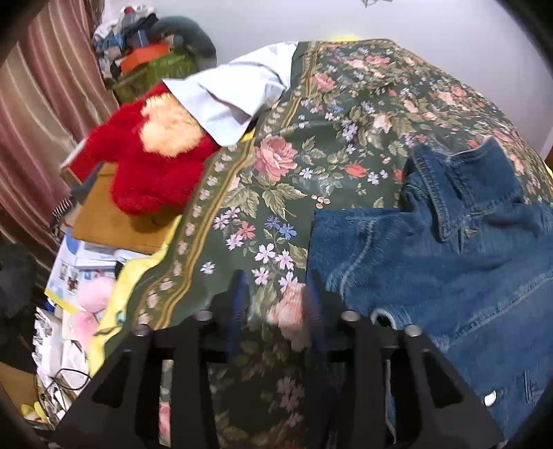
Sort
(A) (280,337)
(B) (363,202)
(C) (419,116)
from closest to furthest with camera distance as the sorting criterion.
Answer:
1. (A) (280,337)
2. (B) (363,202)
3. (C) (419,116)

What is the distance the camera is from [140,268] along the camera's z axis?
6.75 inches

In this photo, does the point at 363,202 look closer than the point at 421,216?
No

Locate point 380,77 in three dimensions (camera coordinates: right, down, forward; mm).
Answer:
(230, -323, 347)

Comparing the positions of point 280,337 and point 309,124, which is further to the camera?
point 309,124

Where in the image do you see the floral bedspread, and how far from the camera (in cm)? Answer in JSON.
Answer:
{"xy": [311, 166], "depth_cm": 22.9}

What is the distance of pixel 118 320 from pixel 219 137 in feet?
0.962

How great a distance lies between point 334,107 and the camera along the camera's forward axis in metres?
0.296

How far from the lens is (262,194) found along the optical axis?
0.634 feet

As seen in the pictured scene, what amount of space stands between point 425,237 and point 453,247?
0.124 feet

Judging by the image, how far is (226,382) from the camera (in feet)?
0.349

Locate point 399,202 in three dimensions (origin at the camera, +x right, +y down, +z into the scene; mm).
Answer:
(138, -23, 211)

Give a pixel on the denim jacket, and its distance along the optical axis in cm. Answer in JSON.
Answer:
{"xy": [432, 263], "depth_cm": 15.7}

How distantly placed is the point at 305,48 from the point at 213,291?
611 mm

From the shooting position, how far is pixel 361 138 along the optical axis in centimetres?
23.9

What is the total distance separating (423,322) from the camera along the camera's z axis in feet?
0.403

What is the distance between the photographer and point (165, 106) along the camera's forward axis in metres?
0.279

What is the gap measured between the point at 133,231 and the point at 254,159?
0.242m

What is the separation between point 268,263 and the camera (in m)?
0.152
